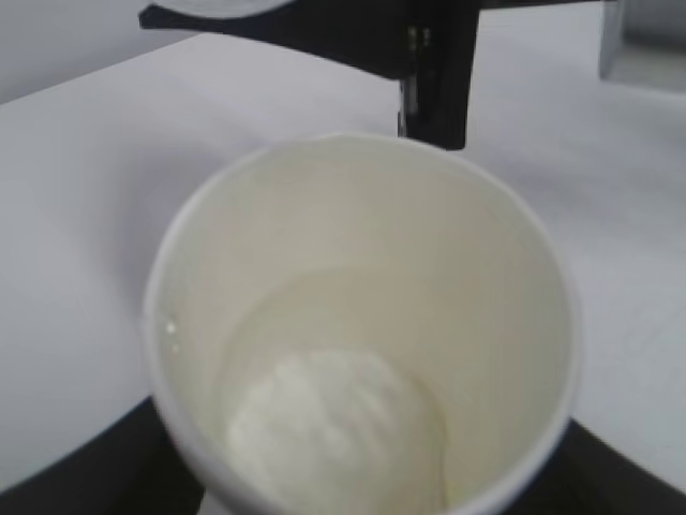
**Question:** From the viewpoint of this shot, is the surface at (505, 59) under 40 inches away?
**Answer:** Yes

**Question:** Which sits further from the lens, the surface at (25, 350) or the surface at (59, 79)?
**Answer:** The surface at (59, 79)

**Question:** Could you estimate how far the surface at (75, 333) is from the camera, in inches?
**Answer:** 9.0 inches

